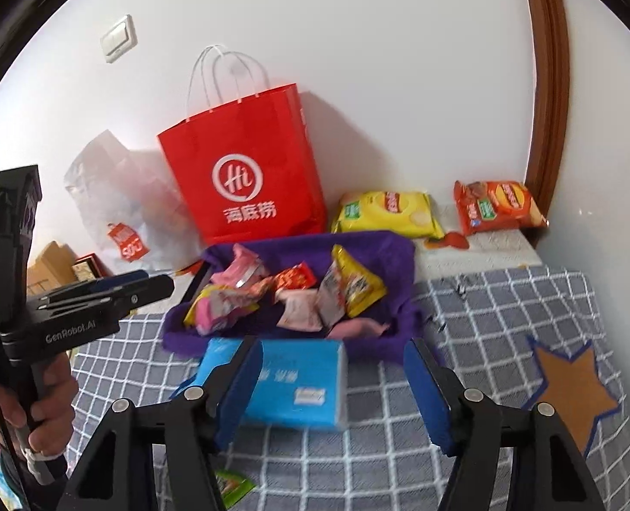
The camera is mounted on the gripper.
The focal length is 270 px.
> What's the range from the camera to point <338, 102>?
Depth: 40.3 centimeters.
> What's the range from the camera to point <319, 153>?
Depth: 47.1 centimeters.
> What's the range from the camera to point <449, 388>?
Depth: 7.0 centimeters.
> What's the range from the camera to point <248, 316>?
Depth: 36.3 centimeters.
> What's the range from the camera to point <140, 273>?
Depth: 20.7 centimeters.
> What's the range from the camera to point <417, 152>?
Depth: 44.9 centimeters.
